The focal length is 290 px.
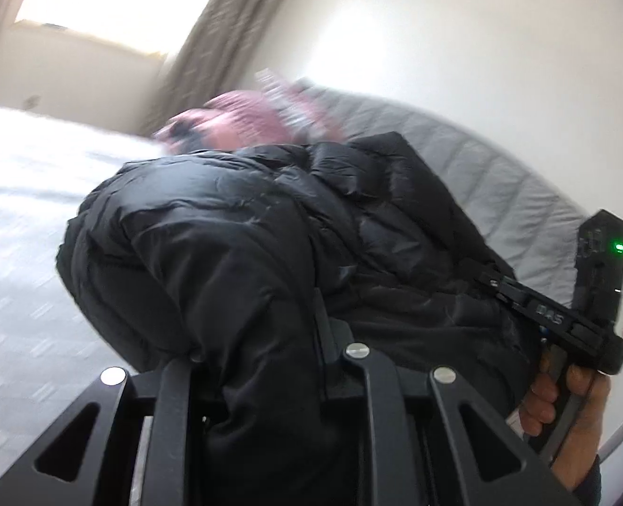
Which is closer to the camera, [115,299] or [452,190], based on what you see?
[115,299]

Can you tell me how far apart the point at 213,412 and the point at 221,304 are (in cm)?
3.5

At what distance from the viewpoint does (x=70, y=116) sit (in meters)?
1.453

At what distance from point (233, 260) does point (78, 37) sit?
247.4cm

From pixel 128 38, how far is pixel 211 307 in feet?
8.290

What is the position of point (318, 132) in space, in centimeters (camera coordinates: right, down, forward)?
(2.7, -36.8, 84.1)

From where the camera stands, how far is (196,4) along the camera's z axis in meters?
1.478

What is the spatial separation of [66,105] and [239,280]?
96.95 inches

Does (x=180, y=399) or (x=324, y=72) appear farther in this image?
(x=324, y=72)

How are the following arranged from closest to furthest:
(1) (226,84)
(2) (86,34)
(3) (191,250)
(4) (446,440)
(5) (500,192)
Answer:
(4) (446,440), (3) (191,250), (5) (500,192), (2) (86,34), (1) (226,84)

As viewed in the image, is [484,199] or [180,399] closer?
[180,399]

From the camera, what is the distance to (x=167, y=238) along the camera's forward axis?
8.8 centimetres

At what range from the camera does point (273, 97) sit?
3.256ft

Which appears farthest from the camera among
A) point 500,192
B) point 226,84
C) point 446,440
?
point 226,84

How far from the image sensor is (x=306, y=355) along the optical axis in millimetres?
86

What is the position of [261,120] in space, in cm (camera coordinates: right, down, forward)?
(-16.4, -45.5, 91.5)

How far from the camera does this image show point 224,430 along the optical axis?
0.236 ft

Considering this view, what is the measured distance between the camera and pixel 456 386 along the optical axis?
7.0 cm

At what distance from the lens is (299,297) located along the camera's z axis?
9.7 centimetres

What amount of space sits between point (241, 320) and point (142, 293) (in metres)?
0.051

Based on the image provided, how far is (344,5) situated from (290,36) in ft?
1.595

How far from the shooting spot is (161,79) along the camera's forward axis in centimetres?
167.8

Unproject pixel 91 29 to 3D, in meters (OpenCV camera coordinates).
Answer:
(-1.587, -1.645, 1.188)
